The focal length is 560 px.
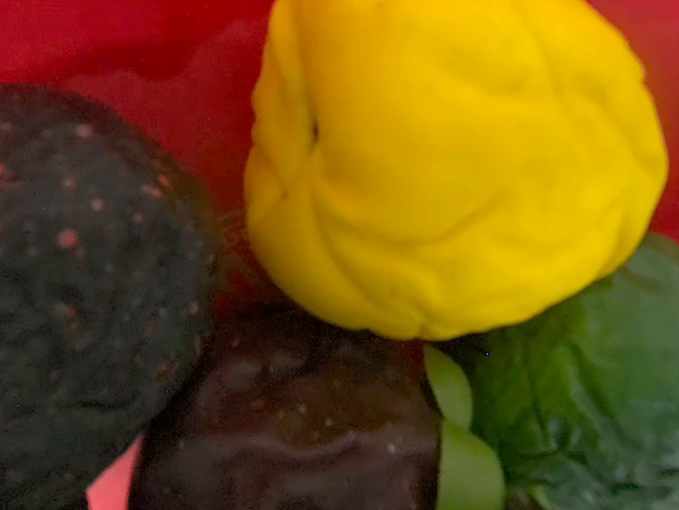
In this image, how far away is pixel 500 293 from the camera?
0.270 ft

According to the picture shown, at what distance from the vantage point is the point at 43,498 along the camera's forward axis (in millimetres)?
69

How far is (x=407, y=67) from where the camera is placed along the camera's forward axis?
0.233ft

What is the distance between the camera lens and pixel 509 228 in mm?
78

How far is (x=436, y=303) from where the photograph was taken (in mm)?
81

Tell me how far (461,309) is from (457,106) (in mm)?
27

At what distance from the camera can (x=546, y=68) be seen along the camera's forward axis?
0.076 m

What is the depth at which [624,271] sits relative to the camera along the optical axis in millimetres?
101

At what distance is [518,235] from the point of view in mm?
79

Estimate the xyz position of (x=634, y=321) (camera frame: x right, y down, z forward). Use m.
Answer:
(0.049, 0.010, 0.100)

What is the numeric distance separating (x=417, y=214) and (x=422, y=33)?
0.86 inches

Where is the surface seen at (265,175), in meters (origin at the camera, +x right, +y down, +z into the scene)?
(-0.012, -0.012, 0.090)

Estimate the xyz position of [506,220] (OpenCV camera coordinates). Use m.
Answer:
(0.022, -0.005, 0.078)

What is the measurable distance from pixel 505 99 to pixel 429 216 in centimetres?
1.7

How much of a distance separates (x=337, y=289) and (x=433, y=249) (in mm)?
16

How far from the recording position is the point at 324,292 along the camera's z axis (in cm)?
8.6

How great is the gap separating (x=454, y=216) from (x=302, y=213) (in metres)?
0.022
